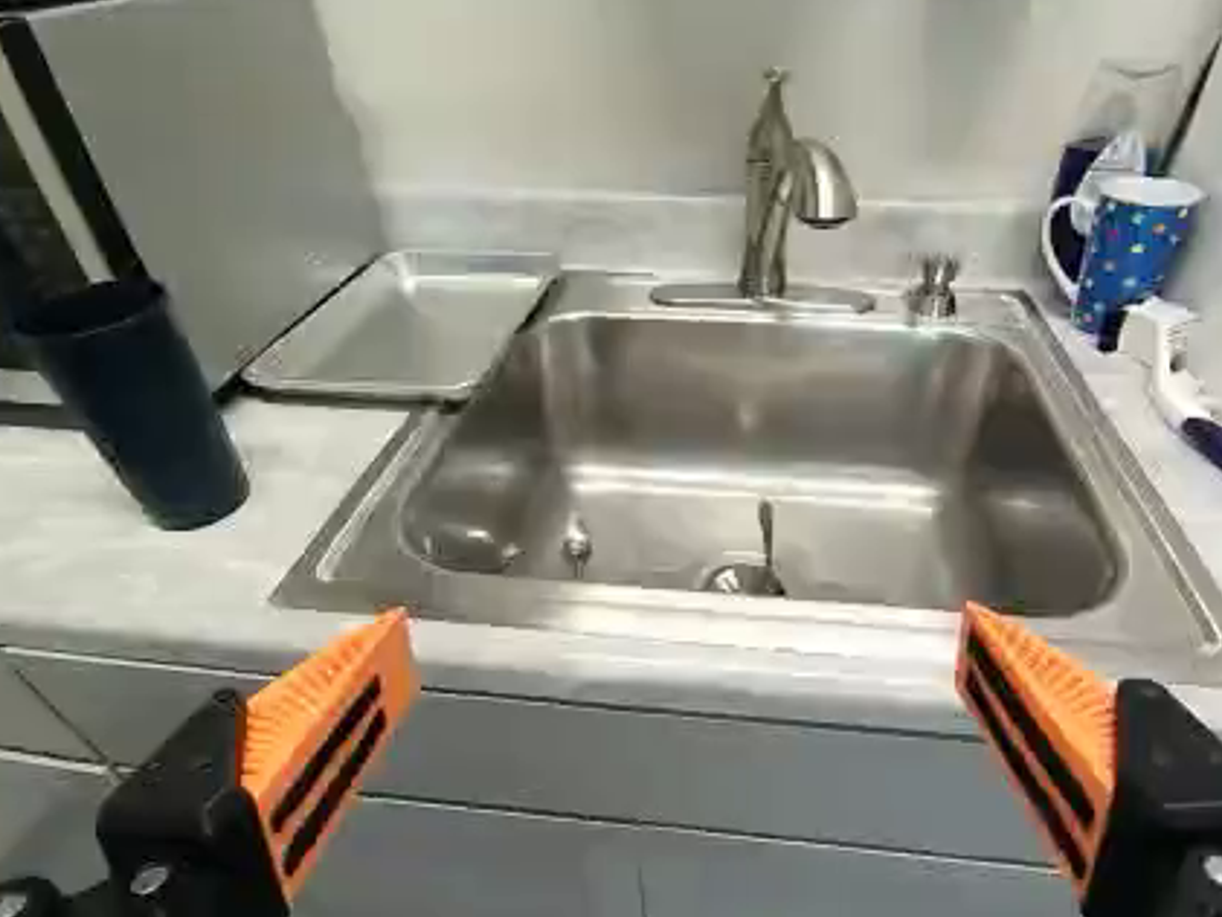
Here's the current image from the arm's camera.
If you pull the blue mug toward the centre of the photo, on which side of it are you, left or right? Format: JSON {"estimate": "left"}
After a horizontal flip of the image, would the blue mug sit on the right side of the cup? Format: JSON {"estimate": "no"}
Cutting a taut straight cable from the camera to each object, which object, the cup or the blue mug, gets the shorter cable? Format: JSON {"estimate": "the cup"}
